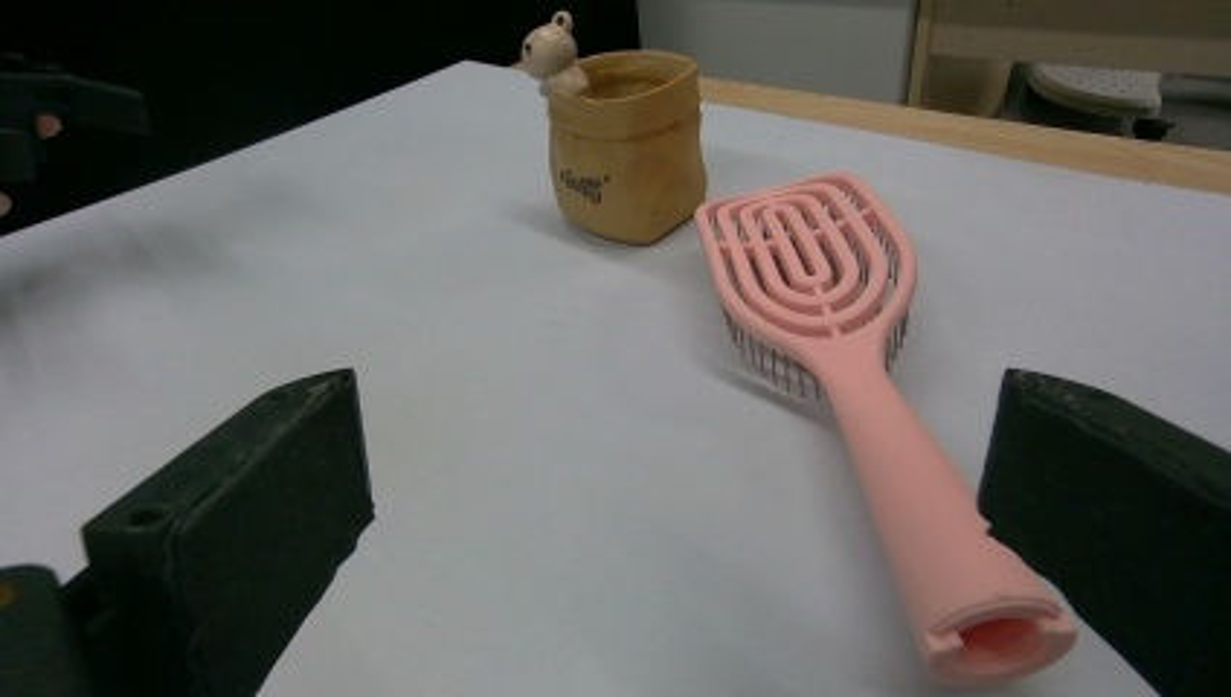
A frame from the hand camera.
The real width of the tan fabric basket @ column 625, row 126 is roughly 75 mm.
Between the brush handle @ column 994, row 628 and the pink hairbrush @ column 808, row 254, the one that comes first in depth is the brush handle.
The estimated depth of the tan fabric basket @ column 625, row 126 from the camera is 288 mm.
